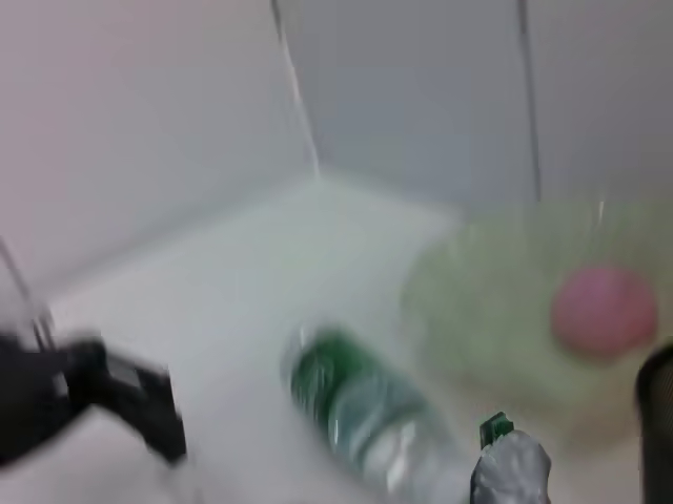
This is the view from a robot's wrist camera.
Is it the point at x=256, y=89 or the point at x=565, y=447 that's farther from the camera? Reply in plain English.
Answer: The point at x=256, y=89 is farther.
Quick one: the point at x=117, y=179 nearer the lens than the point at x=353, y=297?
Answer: No.
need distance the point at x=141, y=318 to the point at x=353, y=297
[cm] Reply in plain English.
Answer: About 20.2 cm, straight-line.
